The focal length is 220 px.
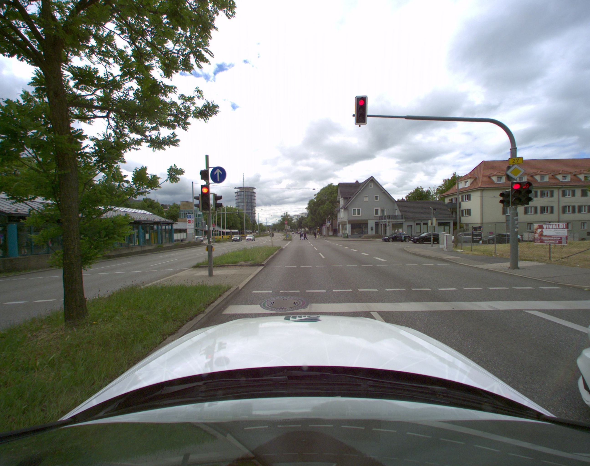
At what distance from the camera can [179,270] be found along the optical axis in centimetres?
928

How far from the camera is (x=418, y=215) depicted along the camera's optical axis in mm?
40029

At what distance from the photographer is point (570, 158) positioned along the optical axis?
43881 millimetres

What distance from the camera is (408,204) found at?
139ft

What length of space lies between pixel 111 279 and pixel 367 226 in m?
42.5

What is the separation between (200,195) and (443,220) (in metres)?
43.3

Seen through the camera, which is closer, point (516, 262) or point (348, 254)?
point (516, 262)

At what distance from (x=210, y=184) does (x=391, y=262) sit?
8868 mm

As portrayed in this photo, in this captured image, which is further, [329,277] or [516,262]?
[516,262]

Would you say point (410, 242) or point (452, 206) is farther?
point (452, 206)

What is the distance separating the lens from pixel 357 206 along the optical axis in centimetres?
4360

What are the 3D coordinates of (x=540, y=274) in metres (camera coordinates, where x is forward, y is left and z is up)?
(7.27, -7.95, -1.38)

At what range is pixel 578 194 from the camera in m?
39.5

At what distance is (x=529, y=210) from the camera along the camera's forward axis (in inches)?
1553

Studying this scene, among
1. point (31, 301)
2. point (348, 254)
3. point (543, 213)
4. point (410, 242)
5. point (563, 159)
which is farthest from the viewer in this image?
point (563, 159)

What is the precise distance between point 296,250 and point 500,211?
42.1 meters

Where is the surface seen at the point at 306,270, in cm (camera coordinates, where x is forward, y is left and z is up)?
(884, -29, -154)

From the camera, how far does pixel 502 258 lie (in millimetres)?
10404

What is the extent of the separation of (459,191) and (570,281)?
39.6m

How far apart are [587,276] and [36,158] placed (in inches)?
510

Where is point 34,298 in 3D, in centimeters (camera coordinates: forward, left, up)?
(590, 708, -176)

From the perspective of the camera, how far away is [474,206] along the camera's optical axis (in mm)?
41014

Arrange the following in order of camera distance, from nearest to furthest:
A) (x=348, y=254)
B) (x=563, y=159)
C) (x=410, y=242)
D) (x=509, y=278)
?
(x=509, y=278) → (x=348, y=254) → (x=410, y=242) → (x=563, y=159)
